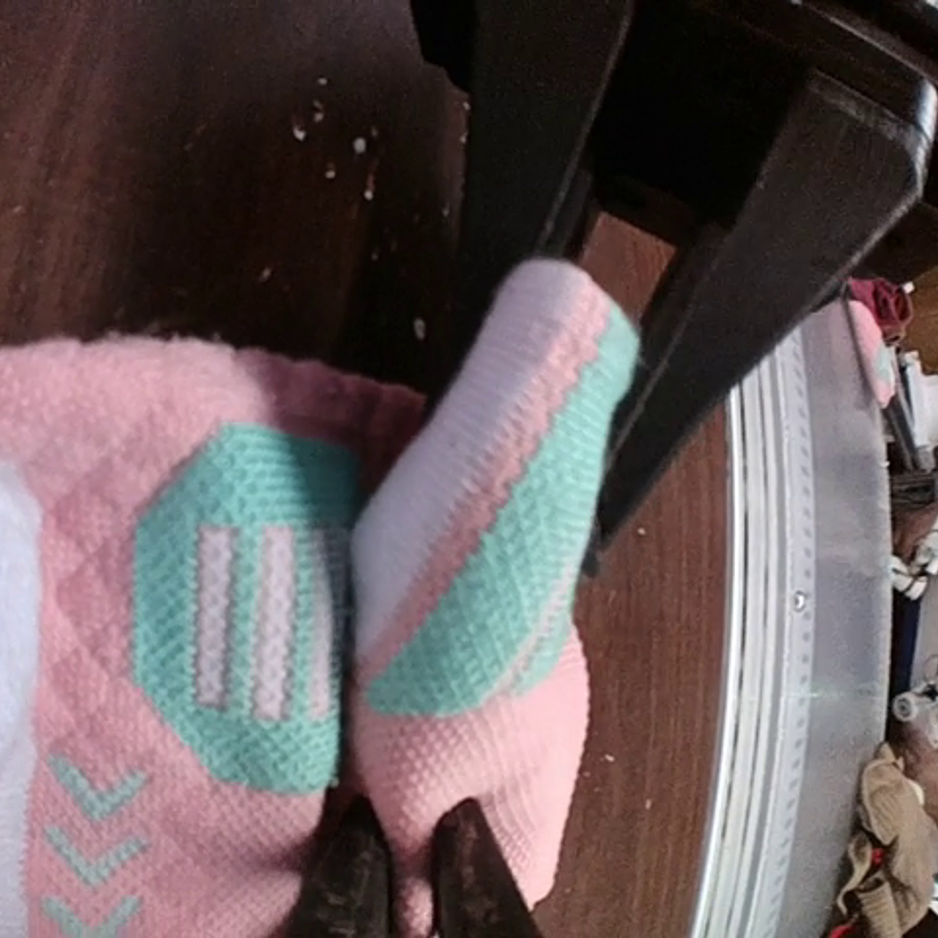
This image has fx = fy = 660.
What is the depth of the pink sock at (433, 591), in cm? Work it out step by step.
True size: about 2.6 cm
Opposite edges: (354, 581), (568, 610)
Size in pixels = sqrt((568 - 354)^2 + (610 - 581)^2) = 216 px
Distance = focal length * true size / size in pixels = 660 * 2.6 / 216 = 7.9 cm
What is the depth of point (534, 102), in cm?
6.7
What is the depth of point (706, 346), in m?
0.07
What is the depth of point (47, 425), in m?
0.07
